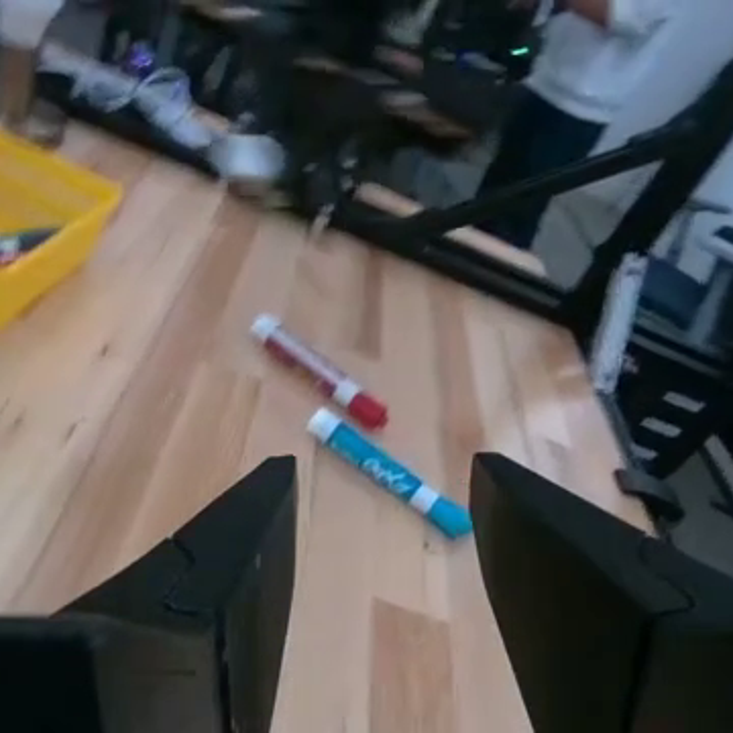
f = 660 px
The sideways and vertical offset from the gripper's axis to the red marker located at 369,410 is 0.6 in to the right and 5.0 in down.
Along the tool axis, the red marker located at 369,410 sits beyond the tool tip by 13.0 in.
